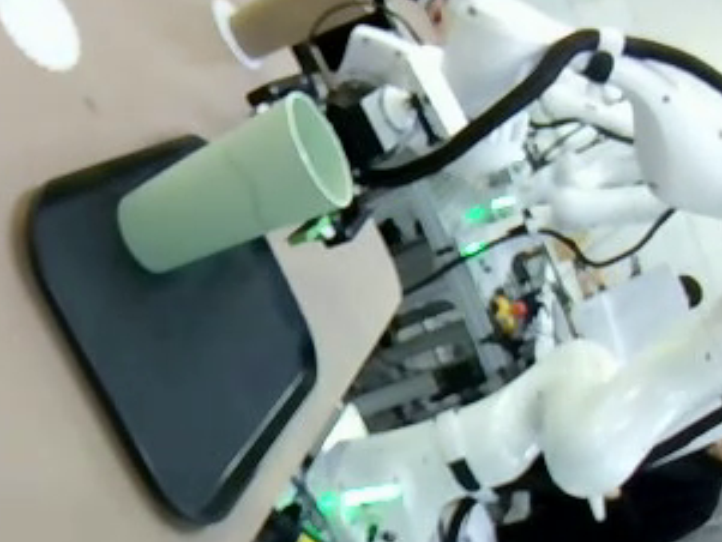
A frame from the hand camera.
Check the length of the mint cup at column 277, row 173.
0.174 m
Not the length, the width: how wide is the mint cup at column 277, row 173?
0.071 m
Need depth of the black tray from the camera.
0.681 m
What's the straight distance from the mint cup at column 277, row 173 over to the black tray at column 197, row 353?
0.172 m
